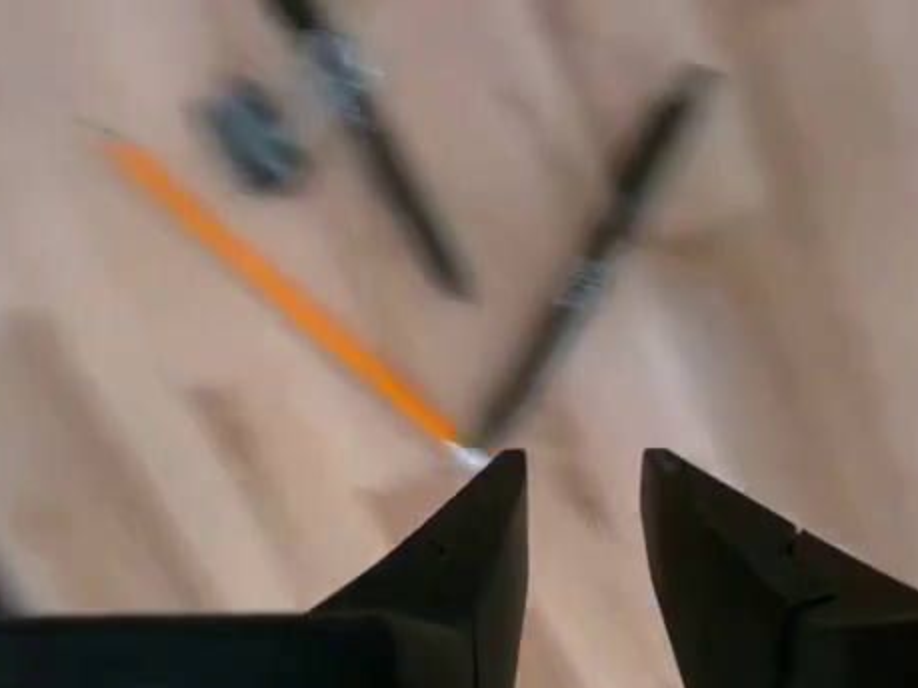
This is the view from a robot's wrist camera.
Query: From the tips of the fingers, how far forward along the approach axis is the black pen located at x=643, y=173?
Result: Roughly 11.0 centimeters
Query: How far past the fingertips, in the pointing direction, is the orange pencil?
Result: Roughly 13.3 centimeters
Query: Where's the orange pencil relative to the claw, left or right?
Result: Left
Query: How far must I translate sideways so my jaws align with the black pen located at x=643, y=173?
Result: Right by 2.3 centimeters
